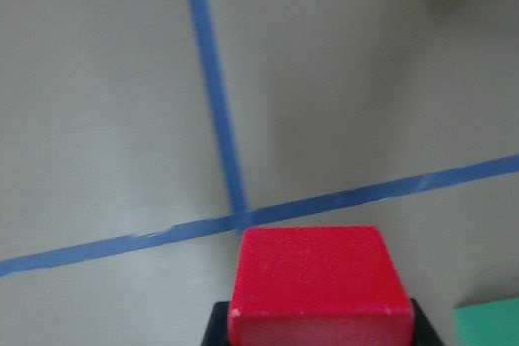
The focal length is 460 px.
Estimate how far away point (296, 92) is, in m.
0.26
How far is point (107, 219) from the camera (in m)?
0.27
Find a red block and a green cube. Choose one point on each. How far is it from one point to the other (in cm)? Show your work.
Red block: pixel (322, 314), depth: about 12.2 cm
Green cube: pixel (517, 331), depth: about 26.9 cm
Difference across the image: about 14.2 cm
Depth difference = 26.9 - 12.2 = 14.7 cm
Distance = sqrt(difference across the image^2 + depth difference^2) = sqrt(14.2^2 + 14.7^2) = 20.4 cm
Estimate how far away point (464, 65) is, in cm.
26.5
